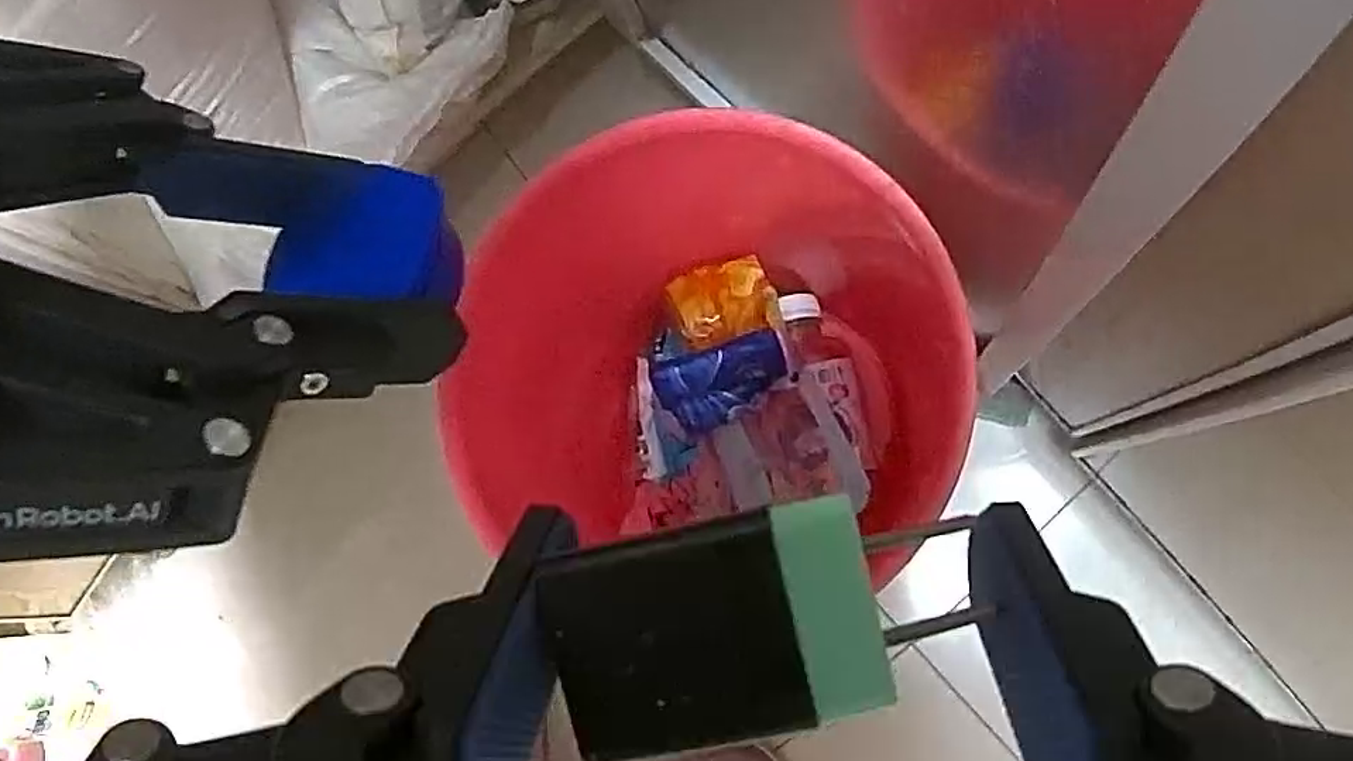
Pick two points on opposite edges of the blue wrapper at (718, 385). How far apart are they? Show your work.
True span ~ 7.2 cm
Edges: (660, 402), (788, 367)
Span in the image = sqrt((788 - 660)**2 + (402 - 367)**2) = 133 px
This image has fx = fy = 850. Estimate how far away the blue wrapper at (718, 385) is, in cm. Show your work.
Depth = focal length * true span / span in the image = 850 * 7.2 / 133 = 46.0 cm
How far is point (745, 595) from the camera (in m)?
0.086
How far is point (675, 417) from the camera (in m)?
0.455
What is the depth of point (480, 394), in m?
0.338
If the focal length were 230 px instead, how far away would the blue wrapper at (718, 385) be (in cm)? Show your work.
Depth = focal length * true span / span in the image = 230 * 7.2 / 133 = 12.5 cm
